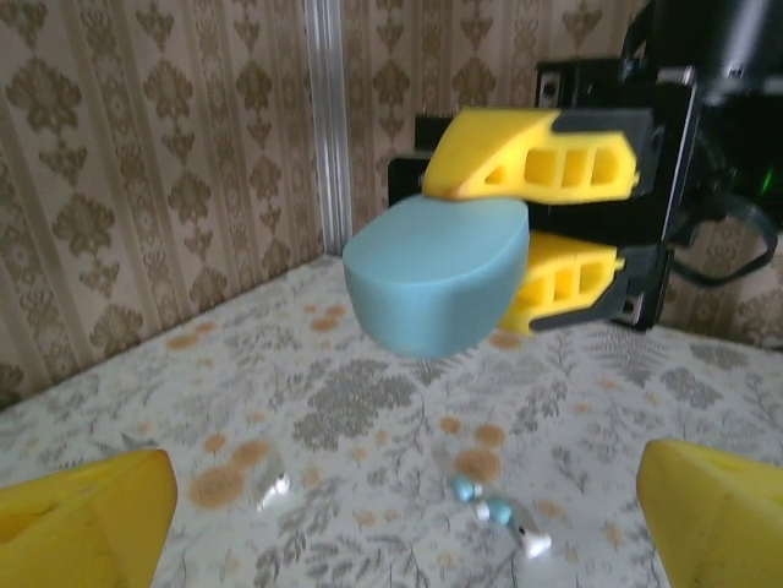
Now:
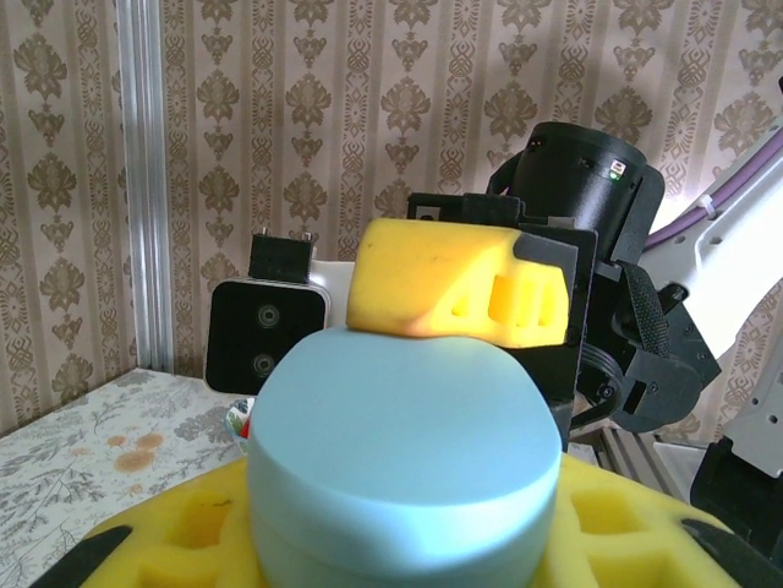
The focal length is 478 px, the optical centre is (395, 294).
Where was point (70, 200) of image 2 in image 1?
[267, 102]
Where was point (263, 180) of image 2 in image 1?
[432, 70]
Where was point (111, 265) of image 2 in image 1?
[301, 162]
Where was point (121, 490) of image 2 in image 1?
[315, 345]
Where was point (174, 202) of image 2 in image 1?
[351, 101]
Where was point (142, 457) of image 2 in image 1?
[329, 322]
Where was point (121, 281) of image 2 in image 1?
[309, 176]
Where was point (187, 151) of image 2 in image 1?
[362, 47]
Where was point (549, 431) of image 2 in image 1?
moved
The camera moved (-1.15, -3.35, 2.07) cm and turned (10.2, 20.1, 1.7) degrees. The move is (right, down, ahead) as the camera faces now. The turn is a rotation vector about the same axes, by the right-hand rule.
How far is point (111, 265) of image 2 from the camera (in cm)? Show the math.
Match in image 1: (301, 162)
Lens distortion: small
With the camera's turn undone = (301, 162) rotated by (-10.2, -20.1, -1.7) degrees = (109, 244)
Disparity in y = 244 - 265 = -21 px
Pixels from centre = 244 - 294 = -50 px
Depth = (focal length * move down - pixels from centre * move ahead) / disparity = (478 * (-3.35) - (-50) * 2.07) / (-21) = (-1601.3 - (-103.5)) / (-21) = -1497.8 / (-21) = 71.3 cm
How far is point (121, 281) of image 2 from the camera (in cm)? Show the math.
Match in image 1: (309, 176)
Lens distortion: small
With the camera's turn undone = (309, 176) rotated by (-10.2, -20.1, -1.7) degrees = (118, 260)
Disparity in y = 260 - 281 = -21 px
Pixels from centre = 260 - 294 = -34 px
Depth = (focal length * move down - pixels from centre * move ahead) / disparity = (478 * (-3.35) - (-34) * 2.07) / (-21) = (-1601.3 - (-70.38)) / (-21) = -1530.92 / (-21) = 72.9 cm
